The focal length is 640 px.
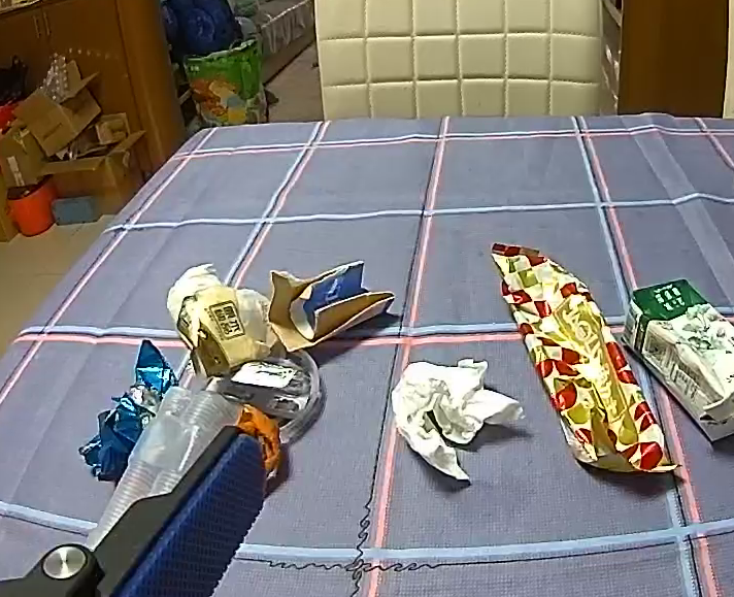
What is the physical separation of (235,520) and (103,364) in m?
0.380

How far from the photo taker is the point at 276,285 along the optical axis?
40.7cm

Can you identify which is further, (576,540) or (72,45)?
(72,45)

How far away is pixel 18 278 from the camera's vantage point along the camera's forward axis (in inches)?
84.07

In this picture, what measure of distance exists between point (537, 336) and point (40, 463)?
0.340 metres

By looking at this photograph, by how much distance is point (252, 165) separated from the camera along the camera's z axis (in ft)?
2.274

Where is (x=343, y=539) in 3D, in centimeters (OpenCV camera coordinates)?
(-1.6, 12.2, 30.9)

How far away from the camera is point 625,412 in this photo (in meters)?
0.321

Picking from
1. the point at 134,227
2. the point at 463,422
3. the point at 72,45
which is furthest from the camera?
the point at 72,45

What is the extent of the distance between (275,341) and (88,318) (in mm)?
192

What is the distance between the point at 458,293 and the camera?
1.499ft

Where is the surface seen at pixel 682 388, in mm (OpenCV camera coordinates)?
(174, 53, 322)

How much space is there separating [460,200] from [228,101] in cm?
244.3

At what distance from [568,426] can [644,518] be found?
72mm

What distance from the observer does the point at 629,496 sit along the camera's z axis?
29.7 centimetres

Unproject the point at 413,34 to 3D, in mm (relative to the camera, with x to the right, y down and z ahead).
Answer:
(53, -356, 808)

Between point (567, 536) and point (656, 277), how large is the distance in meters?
0.233

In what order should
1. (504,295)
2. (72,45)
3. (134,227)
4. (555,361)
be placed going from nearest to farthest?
1. (555,361)
2. (504,295)
3. (134,227)
4. (72,45)

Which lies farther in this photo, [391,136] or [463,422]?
[391,136]

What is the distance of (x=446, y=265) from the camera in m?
0.489

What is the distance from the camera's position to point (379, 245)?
52.4cm

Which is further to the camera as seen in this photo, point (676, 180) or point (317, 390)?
point (676, 180)

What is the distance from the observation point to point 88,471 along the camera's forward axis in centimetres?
36.6
